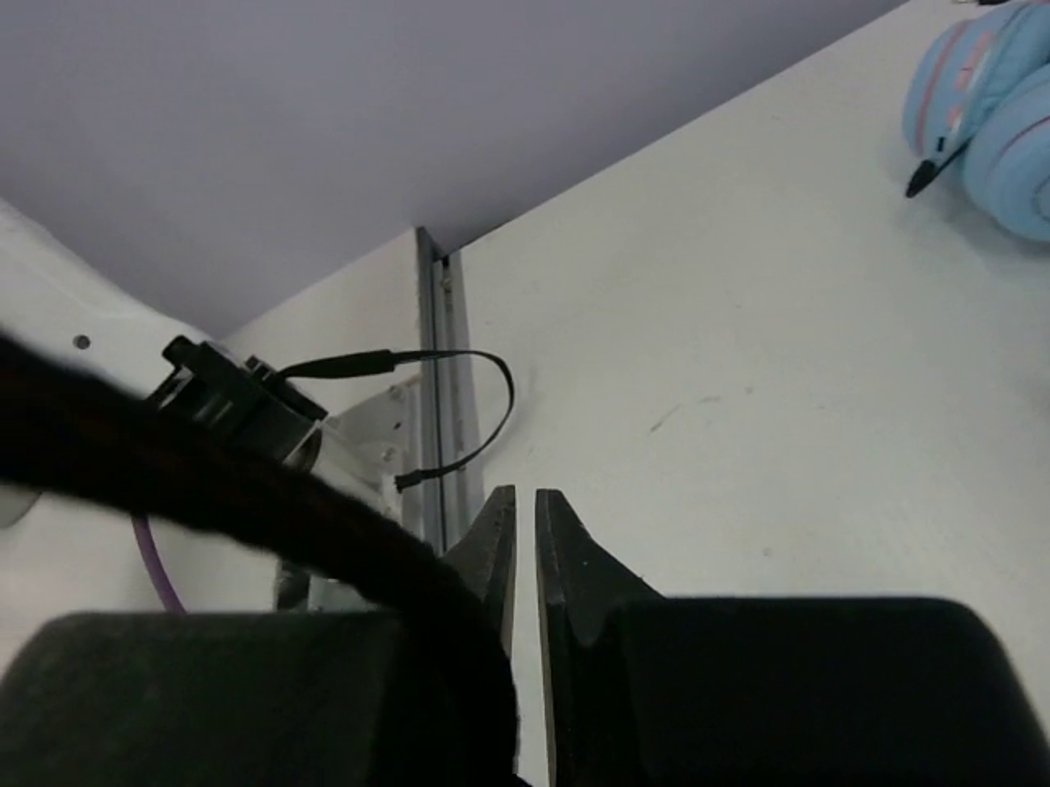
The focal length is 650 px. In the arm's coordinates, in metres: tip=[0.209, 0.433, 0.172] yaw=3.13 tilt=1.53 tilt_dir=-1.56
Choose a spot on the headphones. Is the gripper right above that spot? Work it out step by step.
Headphones: at (978, 97)
Where the gripper would land: (728, 688)
Offset right in the picture: about 0.182 m
Offset up in the picture: about 0.224 m
Picture right, in the arm's axes = (cos(yaw), sin(yaw)) = (cos(3.13), sin(3.13)) = (-1.000, 0.012)
Picture up, in the arm's axes = (-sin(yaw), cos(yaw)) = (-0.012, -1.000)
Move = offset right * picture right + offset up * picture up = 0.182 * (-1.000, 0.012) + 0.224 * (-0.012, -1.000) = (-0.185, -0.222) m
Goal = tip + move = (0.209, 0.433) + (-0.185, -0.222) = (0.024, 0.211) m
Length of the move = sqrt((-0.185)^2 + (-0.222)^2) = 0.289 m
Lined up (within 0.02 m)? 0.289 >= 0.02, so no
